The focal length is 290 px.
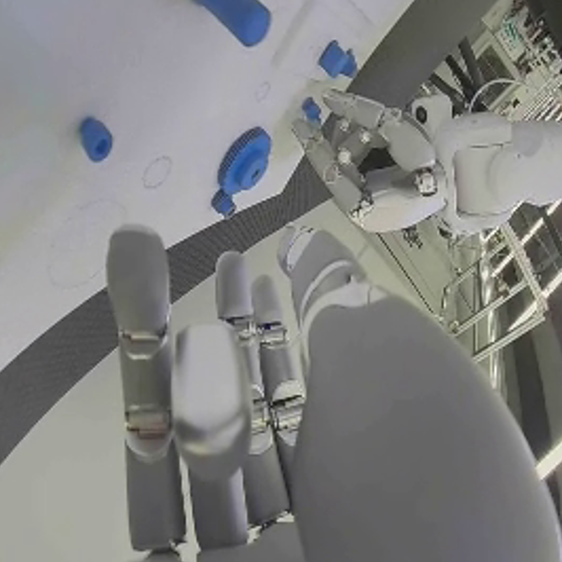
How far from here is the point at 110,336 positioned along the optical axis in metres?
0.308

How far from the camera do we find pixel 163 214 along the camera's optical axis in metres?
0.243

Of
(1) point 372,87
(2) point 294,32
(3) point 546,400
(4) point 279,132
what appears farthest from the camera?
(3) point 546,400

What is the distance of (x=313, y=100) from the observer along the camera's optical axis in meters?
0.295

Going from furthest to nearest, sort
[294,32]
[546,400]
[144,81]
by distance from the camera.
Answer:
[546,400] → [294,32] → [144,81]

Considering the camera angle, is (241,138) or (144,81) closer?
(144,81)

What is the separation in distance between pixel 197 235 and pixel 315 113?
0.565 feet

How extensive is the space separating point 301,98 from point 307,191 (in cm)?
26.9

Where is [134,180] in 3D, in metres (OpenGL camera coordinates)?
(-0.102, 0.057, -0.186)

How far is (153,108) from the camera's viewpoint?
15.6cm

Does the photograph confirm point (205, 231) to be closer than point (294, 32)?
No

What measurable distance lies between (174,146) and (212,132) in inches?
1.39

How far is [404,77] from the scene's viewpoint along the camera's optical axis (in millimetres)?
468

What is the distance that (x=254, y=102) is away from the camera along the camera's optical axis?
23.3 centimetres

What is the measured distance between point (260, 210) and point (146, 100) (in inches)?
12.00

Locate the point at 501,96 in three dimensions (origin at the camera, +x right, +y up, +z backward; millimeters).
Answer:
(1694, 1328, -1731)

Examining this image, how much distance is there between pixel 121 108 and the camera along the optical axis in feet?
0.445

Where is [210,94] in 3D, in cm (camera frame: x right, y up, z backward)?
(-5.2, 10.4, -18.8)

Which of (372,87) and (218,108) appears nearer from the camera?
(218,108)

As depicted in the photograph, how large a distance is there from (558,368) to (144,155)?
10.182 feet

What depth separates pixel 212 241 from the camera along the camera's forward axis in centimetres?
38.0

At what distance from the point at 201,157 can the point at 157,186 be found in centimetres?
4.3

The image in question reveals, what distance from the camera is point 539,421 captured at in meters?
1.692
